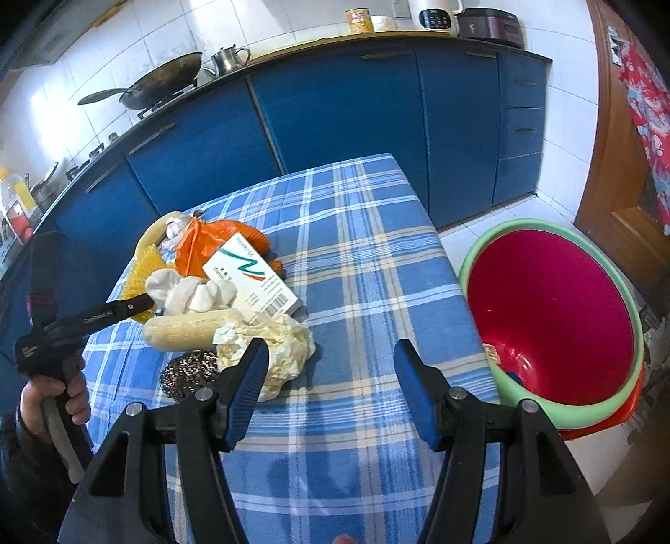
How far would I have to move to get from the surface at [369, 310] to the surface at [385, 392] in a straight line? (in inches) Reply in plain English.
From the surface at [369, 310] to the surface at [385, 392] it is 2.8 inches.

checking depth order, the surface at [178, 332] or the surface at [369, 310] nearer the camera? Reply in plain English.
Of the surface at [178, 332] and the surface at [369, 310], the one in front from the camera's view is the surface at [178, 332].

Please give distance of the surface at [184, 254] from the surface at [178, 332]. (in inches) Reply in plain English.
The surface at [184, 254] and the surface at [178, 332] are 4.0 inches apart.

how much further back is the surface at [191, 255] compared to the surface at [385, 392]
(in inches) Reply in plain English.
The surface at [191, 255] sits deeper in the scene than the surface at [385, 392], by 2.6 inches.

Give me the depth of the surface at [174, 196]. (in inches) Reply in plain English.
From the viewpoint of this photo, the surface at [174, 196] is 23.2 inches away.

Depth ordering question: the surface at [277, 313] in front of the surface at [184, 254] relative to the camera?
Yep.

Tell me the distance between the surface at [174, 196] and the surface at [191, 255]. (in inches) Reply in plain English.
The distance of the surface at [174, 196] from the surface at [191, 255] is about 20.1 inches.

